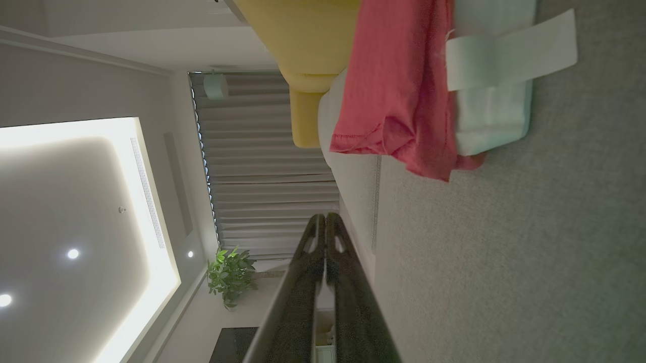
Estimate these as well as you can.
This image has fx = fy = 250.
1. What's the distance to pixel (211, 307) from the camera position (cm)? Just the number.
325.6
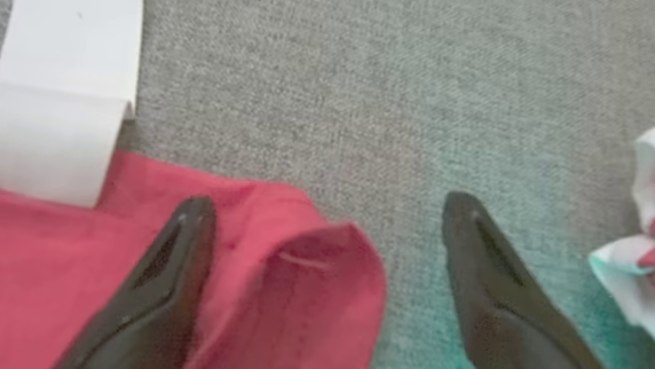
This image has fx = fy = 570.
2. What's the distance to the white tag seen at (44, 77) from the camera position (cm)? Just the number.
10.4
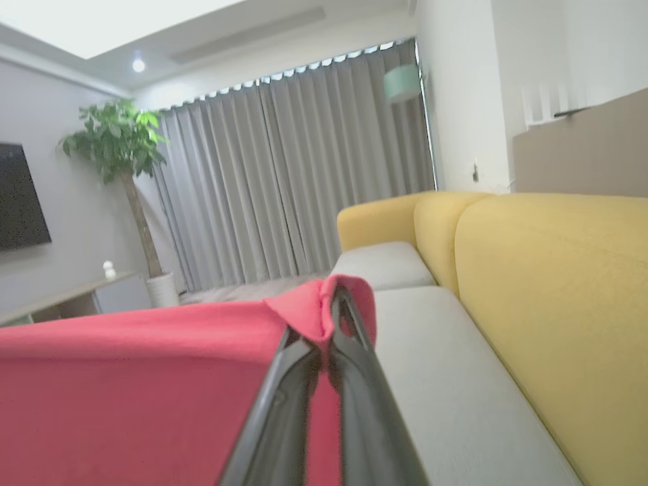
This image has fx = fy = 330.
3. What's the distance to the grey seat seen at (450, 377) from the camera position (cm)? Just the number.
68.8
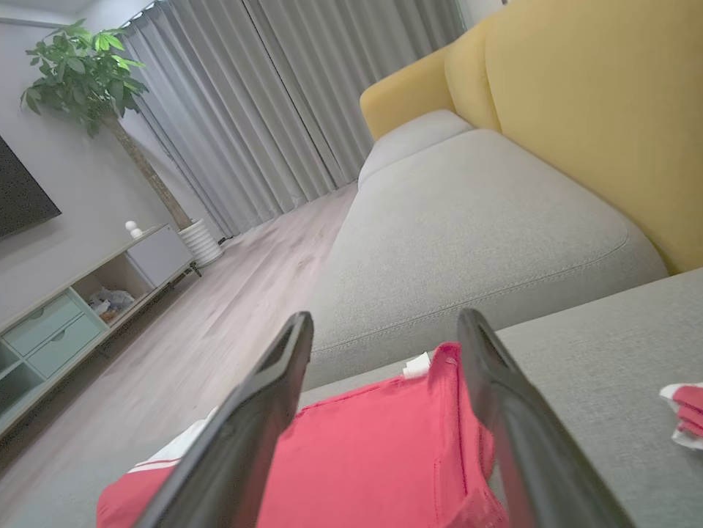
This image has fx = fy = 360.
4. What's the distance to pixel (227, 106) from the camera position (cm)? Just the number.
349.7
